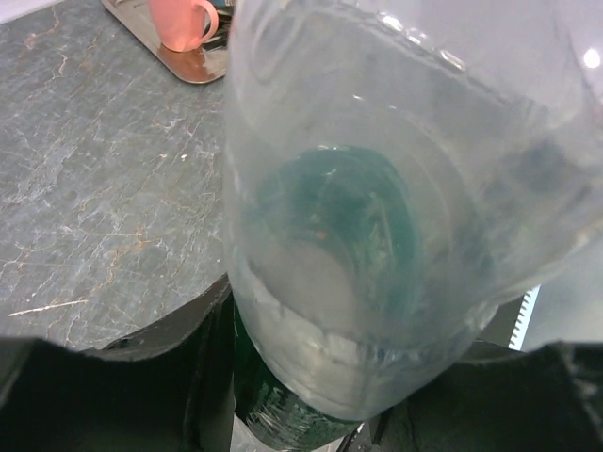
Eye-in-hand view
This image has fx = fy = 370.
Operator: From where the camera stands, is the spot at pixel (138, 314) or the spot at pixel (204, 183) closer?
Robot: The spot at pixel (138, 314).
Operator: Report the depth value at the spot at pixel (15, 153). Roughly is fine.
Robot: 44 cm.
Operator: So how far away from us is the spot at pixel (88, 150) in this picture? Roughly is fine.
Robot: 46 cm.
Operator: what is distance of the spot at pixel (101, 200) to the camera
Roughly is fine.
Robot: 43 cm.
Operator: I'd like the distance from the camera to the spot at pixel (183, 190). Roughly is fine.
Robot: 46 cm.
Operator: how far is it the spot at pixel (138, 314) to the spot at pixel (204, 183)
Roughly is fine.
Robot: 18 cm.
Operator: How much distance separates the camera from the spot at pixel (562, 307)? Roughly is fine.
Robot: 49 cm.
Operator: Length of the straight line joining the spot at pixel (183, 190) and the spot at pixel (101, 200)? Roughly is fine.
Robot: 9 cm.
